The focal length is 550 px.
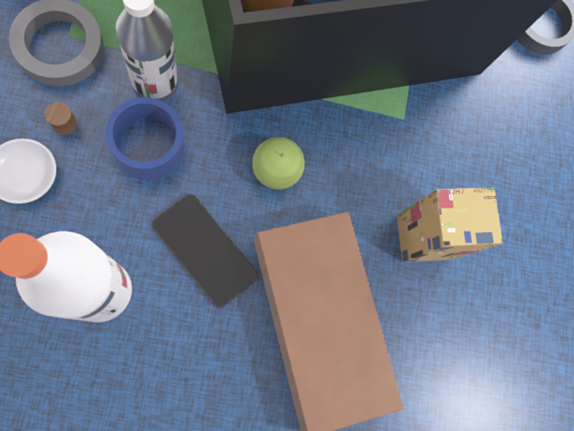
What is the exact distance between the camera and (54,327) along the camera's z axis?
25.86 inches

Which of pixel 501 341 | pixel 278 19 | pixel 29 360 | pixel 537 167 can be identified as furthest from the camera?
pixel 537 167

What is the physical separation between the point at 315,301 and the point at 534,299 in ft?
1.05

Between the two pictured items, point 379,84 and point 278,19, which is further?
point 379,84

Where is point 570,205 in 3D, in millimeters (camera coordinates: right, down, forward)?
(406, -15, 789)

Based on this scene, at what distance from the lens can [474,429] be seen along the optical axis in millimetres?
702

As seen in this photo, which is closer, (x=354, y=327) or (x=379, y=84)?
(x=354, y=327)

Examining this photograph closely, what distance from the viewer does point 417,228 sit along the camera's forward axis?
677 mm

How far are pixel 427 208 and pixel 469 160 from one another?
17.9cm

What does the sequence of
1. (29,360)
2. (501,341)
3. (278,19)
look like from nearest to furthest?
(278,19) < (29,360) < (501,341)

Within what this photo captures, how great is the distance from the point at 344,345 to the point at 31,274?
1.220ft

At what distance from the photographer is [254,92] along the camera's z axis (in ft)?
2.28

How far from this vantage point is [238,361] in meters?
0.68

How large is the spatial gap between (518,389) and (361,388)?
23.5 cm

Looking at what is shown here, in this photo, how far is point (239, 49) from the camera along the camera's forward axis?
0.58m

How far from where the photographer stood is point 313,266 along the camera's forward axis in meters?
0.66

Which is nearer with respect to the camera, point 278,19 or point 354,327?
point 278,19

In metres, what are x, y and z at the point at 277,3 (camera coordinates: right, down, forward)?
(-0.013, -0.278, 0.722)

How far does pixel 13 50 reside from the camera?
696 millimetres

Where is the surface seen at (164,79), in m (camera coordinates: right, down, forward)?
(-0.150, -0.167, 0.679)

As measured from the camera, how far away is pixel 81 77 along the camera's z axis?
718mm

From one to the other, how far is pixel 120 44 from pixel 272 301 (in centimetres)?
34.1

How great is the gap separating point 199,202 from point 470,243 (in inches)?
13.09
